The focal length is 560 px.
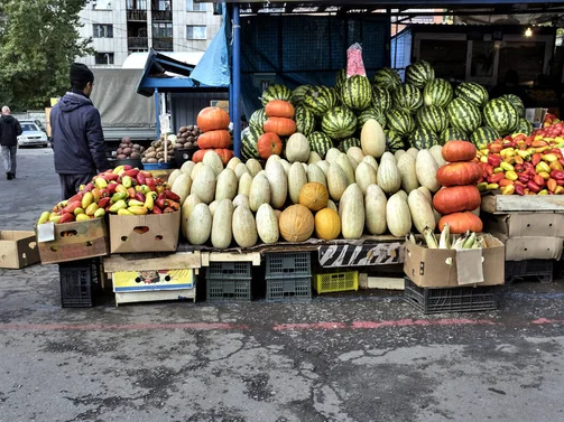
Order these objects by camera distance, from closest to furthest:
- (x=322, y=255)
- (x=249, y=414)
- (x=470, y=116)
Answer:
(x=249, y=414)
(x=322, y=255)
(x=470, y=116)

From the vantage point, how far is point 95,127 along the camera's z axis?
5906 mm

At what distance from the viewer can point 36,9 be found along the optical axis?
1355 inches

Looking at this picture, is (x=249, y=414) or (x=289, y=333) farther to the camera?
(x=289, y=333)

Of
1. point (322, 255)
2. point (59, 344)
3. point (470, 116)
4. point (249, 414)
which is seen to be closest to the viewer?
point (249, 414)

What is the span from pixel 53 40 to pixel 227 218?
35.2 m

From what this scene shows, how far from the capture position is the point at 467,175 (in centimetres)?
541

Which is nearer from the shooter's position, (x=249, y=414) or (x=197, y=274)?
(x=249, y=414)

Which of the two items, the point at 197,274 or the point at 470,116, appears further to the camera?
the point at 470,116

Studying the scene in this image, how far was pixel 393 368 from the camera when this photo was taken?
4023 millimetres

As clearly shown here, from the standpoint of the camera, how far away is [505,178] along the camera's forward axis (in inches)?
237

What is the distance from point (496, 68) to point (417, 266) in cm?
625

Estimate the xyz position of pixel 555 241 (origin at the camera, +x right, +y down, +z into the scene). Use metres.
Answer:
(2.87, 0.32, 5.82)

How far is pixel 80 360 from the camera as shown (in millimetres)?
4210

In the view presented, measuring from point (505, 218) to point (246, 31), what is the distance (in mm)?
4970

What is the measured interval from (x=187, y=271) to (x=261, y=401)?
2.01 meters

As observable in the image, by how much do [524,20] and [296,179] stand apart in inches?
299

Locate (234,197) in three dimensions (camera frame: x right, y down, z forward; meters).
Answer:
(-0.50, -0.14, 5.95)

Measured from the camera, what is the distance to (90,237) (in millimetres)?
5080

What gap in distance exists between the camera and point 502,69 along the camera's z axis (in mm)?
9804

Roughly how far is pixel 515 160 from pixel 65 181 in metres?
4.97

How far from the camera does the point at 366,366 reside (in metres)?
4.06

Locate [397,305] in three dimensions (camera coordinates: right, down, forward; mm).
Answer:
(1106, 902, 5347)
